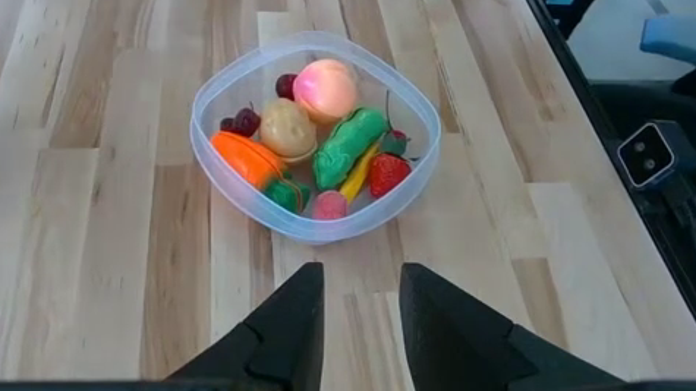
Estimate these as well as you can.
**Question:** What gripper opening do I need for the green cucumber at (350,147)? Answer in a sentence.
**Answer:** The width of the green cucumber at (350,147) is 2.8 cm.

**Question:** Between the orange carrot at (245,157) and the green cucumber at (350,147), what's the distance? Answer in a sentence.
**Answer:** The orange carrot at (245,157) and the green cucumber at (350,147) sit about 7.9 cm from each other.

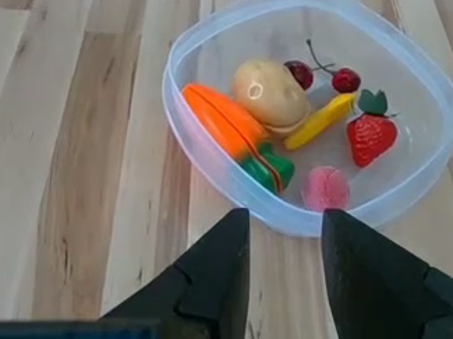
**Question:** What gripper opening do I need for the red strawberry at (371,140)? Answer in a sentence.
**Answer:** The width of the red strawberry at (371,140) is 3.0 cm.

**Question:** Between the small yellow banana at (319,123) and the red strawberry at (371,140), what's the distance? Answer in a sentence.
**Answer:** The small yellow banana at (319,123) and the red strawberry at (371,140) sit about 3.7 cm from each other.

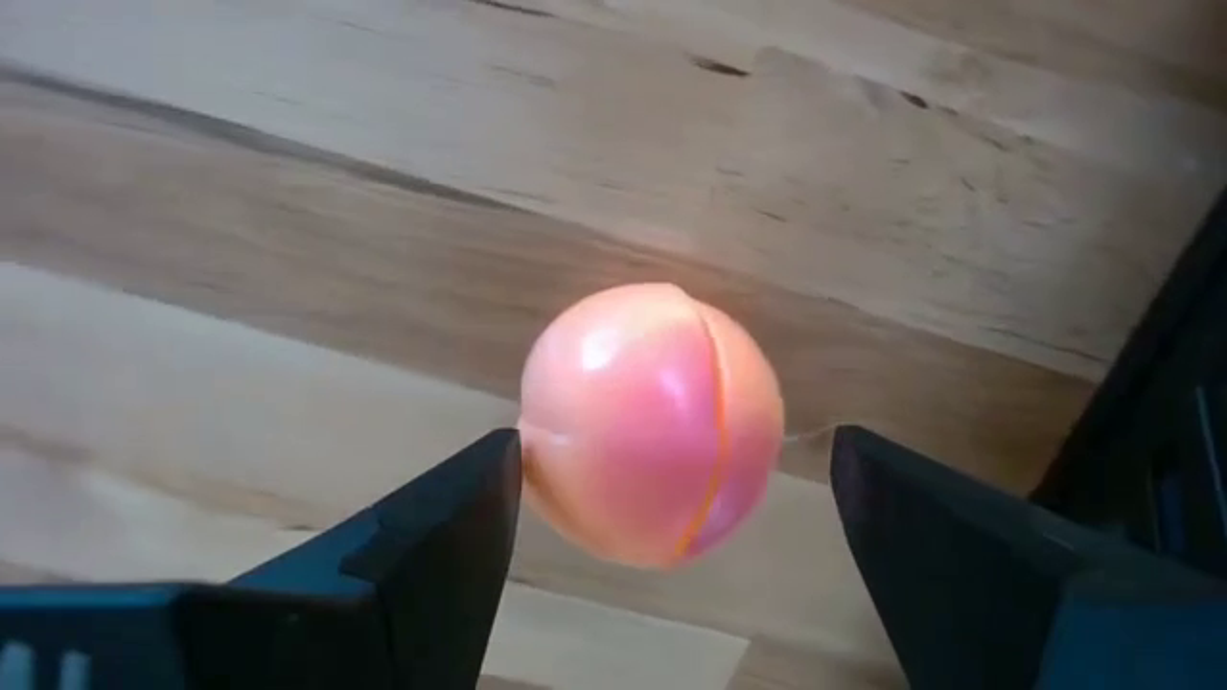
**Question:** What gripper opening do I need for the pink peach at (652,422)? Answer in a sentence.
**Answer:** The width of the pink peach at (652,422) is 5.1 cm.

